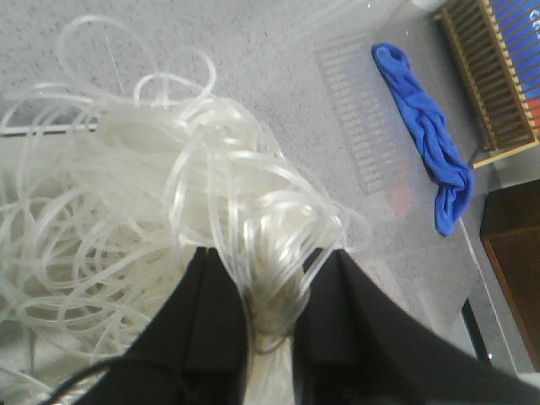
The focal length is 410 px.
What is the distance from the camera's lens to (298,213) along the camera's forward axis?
0.114 m

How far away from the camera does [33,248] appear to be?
0.177 meters

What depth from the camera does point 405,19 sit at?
3.182 feet

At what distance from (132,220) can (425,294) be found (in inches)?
20.61

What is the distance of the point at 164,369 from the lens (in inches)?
2.69

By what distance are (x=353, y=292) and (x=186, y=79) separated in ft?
0.869

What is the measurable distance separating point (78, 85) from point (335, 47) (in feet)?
1.357

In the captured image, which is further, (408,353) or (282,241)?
(282,241)

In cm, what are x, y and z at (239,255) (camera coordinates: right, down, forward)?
(-0.8, 1.8, 10.5)

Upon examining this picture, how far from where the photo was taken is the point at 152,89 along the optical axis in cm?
29.0

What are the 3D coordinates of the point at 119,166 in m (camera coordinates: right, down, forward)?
(-0.055, -0.006, 0.150)

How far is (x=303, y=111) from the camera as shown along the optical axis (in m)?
0.454

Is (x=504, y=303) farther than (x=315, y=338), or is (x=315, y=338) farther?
(x=504, y=303)

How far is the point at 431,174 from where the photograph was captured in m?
0.773

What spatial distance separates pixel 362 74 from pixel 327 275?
58.0 centimetres

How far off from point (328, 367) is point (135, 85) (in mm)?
247

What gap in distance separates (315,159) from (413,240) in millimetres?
252

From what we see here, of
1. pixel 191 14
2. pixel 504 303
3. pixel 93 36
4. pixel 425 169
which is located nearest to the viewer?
pixel 93 36

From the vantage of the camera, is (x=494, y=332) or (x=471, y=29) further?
(x=471, y=29)

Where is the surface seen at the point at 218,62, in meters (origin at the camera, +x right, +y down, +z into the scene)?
(-0.045, -0.104, 0.359)

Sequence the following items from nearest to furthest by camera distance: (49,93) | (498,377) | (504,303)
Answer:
(498,377) < (49,93) < (504,303)

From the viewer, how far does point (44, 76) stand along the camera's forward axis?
231 mm

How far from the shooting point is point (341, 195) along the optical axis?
467 millimetres
